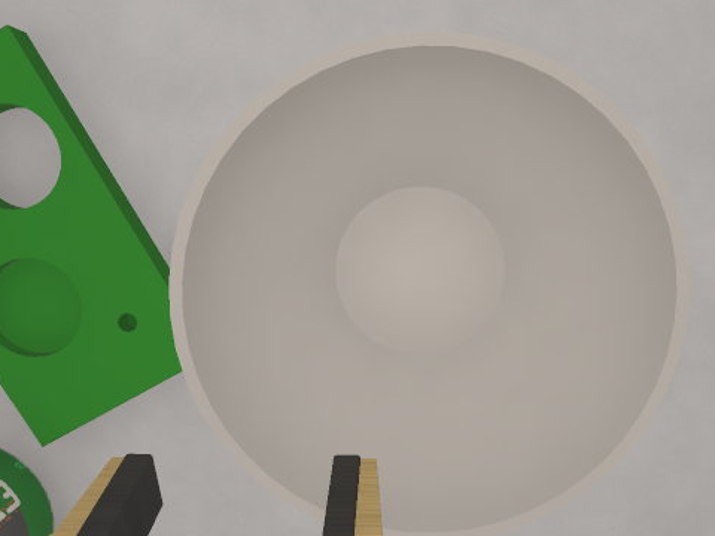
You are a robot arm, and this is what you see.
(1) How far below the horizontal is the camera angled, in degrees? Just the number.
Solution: 81
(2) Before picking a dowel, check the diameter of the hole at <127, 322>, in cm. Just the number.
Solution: 0.8
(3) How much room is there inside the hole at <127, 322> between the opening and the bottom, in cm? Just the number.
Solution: 0.8
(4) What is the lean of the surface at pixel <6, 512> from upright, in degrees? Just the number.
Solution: 0
